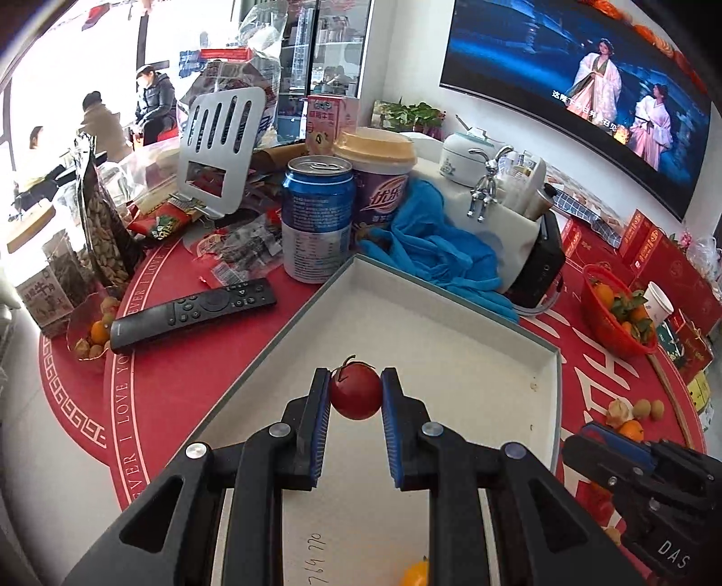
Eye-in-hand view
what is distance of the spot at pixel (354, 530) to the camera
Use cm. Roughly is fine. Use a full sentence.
The estimated depth of the spot at pixel (354, 530) from the camera is 12 cm.
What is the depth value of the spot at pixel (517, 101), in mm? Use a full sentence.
The depth of the spot at pixel (517, 101) is 1064 mm.
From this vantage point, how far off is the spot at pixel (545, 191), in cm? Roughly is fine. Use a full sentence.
Measured from the camera, the spot at pixel (545, 191) is 20 cm away.
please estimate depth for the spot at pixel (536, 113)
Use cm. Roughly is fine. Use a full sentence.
The range from the camera to the spot at pixel (536, 113) is 105 cm.
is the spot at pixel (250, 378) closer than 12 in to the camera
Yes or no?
yes
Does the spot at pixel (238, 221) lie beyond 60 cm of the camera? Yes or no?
no
